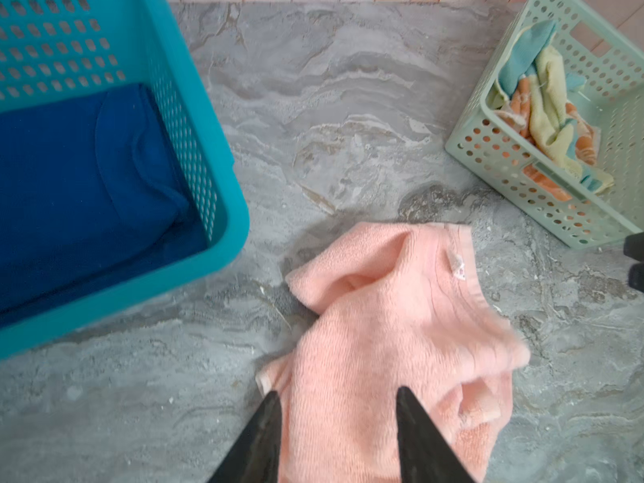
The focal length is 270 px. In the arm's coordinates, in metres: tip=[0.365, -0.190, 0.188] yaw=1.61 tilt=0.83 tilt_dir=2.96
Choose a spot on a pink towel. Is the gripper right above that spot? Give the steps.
Pink towel: at (408, 327)
Where the gripper would land: (295, 374)
Error right in the picture: about 0.081 m
Error up in the picture: about 0.032 m
Picture right, in the arm's axes = (cos(yaw), sin(yaw)) = (cos(1.61), sin(1.61)) = (-0.039, 0.999)
Picture up, in the arm's axes = (-sin(yaw), cos(yaw)) = (-0.999, -0.039)
Move = error right * picture right + error up * picture up = 0.081 * (-0.039, 0.999) + 0.032 * (-0.999, -0.039) = (-0.035, 0.080) m
New position = tip + move = (0.365, -0.190) + (-0.035, 0.080) = (0.330, -0.110) m
Length of the move = sqrt((-0.035)^2 + 0.080^2) = 0.087 m
Lined up (within 0.02 m)? 0.087 >= 0.02, so no
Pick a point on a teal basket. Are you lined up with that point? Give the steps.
Teal basket: at (41, 51)
Where the gripper would land: (295, 374)
Error right in the picture: about -0.229 m
Error up in the picture: about 0.242 m
Picture right, in the arm's axes = (cos(yaw), sin(yaw)) = (cos(1.61), sin(1.61)) = (-0.039, 0.999)
Picture up, in the arm's axes = (-sin(yaw), cos(yaw)) = (-0.999, -0.039)
Move = error right * picture right + error up * picture up = -0.229 * (-0.039, 0.999) + 0.242 * (-0.999, -0.039) = (-0.233, -0.238) m
New position = tip + move = (0.365, -0.190) + (-0.233, -0.238) = (0.132, -0.428) m
Length of the move = sqrt((-0.233)^2 + (-0.238)^2) = 0.333 m
Lined up (within 0.02 m)? 0.333 >= 0.02, so no
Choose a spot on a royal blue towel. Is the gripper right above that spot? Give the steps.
Royal blue towel: at (78, 213)
Where the gripper would land: (295, 374)
Error right in the picture: about -0.193 m
Error up in the picture: about 0.124 m
Picture right, in the arm's axes = (cos(yaw), sin(yaw)) = (cos(1.61), sin(1.61)) = (-0.039, 0.999)
Picture up, in the arm's axes = (-sin(yaw), cos(yaw)) = (-0.999, -0.039)
Move = error right * picture right + error up * picture up = -0.193 * (-0.039, 0.999) + 0.124 * (-0.999, -0.039) = (-0.116, -0.198) m
New position = tip + move = (0.365, -0.190) + (-0.116, -0.198) = (0.249, -0.388) m
Length of the move = sqrt((-0.116)^2 + (-0.198)^2) = 0.229 m
Lined up (within 0.02 m)? 0.229 >= 0.02, so no
